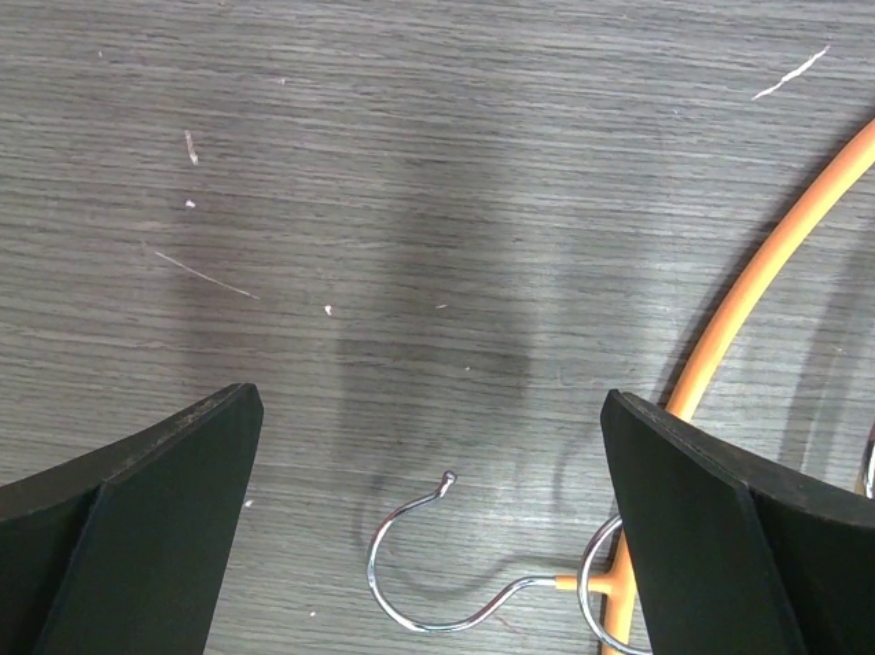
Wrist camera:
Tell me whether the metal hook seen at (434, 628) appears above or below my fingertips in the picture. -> below
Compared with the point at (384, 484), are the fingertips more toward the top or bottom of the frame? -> top
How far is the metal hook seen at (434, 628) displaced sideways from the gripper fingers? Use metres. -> 0.002 m to the right
